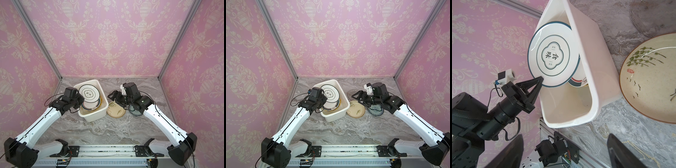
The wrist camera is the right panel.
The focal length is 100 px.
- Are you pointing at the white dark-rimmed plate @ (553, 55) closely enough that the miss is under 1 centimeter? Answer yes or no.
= No.
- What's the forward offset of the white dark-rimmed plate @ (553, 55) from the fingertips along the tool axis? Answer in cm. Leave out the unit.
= 25.1
